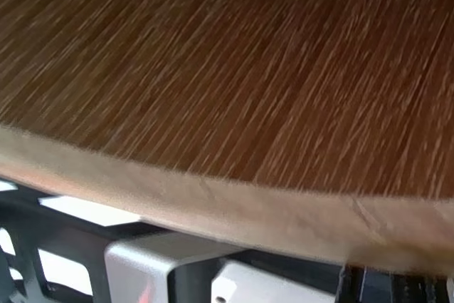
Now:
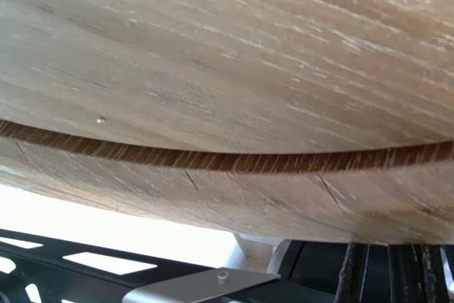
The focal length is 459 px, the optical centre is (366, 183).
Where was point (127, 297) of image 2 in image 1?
[110, 251]
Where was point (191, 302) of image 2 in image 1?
[185, 262]
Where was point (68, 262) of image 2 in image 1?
[45, 208]
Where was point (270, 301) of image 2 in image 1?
[275, 265]
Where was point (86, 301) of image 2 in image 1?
[65, 254]
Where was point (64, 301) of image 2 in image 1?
[41, 252]
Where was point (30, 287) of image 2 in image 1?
[1, 235]
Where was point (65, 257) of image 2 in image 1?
[41, 203]
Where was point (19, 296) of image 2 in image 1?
out of view
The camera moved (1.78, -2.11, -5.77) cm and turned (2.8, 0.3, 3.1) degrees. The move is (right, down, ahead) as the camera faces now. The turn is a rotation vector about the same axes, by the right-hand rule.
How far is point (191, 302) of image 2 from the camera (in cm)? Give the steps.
Match in image 1: (185, 262)
Lens distortion: small
Corrected for the turn = (185, 262) rotated by (-2.8, -0.3, -3.1) degrees = (186, 295)
Parallax in y = 295 - 302 = -7 px, too small to triangulate
Estimated depth ~ 39.9 cm
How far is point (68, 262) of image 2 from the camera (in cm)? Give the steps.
Match in image 1: (45, 208)
Lens distortion: small
Corrected for the turn = (45, 208) rotated by (-2.8, -0.3, -3.1) degrees = (42, 248)
Parallax in x = 42 - 68 = -26 px
Pixels from centre = 42 - 366 = -324 px
Depth = (focal length * move right - pixels from centre * move ahead) / parallax = (459 * 1.78 - (-324) * (-5.77)) / (-26) = (817.02 - 1869.48) / (-26) = -1052.46 / (-26) = 40.5 cm
